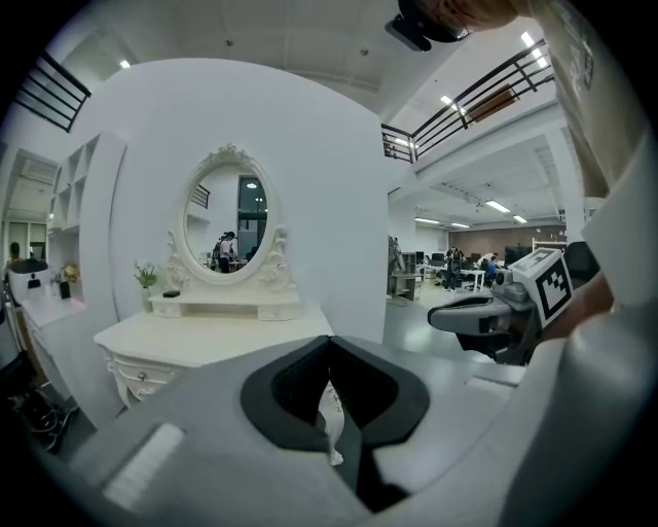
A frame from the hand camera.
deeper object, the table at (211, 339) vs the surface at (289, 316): surface at (289, 316)
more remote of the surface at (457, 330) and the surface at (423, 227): surface at (423, 227)
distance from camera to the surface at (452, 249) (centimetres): 438.5
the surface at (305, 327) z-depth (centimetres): 60.7
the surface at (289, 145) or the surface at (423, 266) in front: surface at (289, 145)
